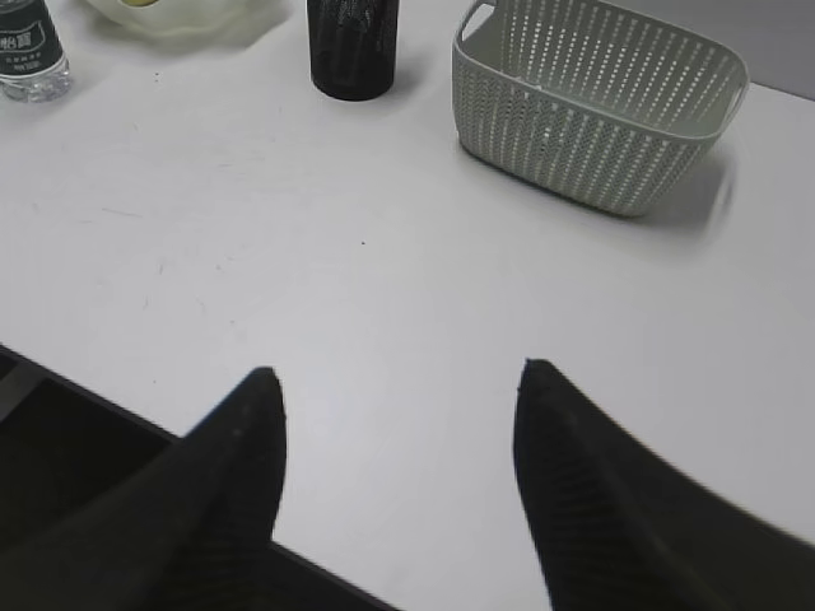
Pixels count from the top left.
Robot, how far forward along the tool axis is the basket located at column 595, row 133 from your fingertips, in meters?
About 0.331 m
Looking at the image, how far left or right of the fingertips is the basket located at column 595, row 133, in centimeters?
Right by 13.8 cm
